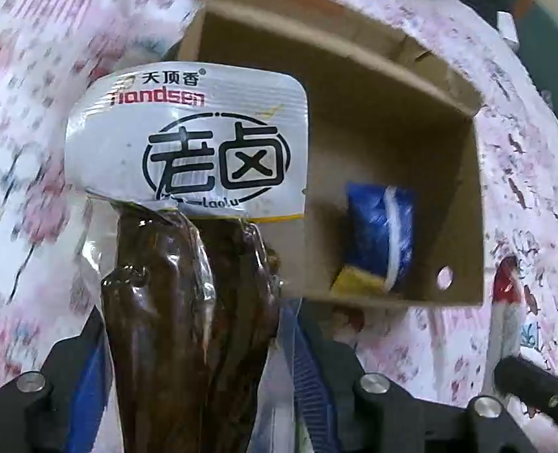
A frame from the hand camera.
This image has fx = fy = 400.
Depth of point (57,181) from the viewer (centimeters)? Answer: 28.6 cm
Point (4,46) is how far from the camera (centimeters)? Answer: 30.7 cm
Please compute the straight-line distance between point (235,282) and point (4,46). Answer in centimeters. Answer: 39.0 cm
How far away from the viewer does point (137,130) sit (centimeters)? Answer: 9.5 cm
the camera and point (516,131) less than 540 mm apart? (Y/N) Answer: N
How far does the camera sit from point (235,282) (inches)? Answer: 4.0 in
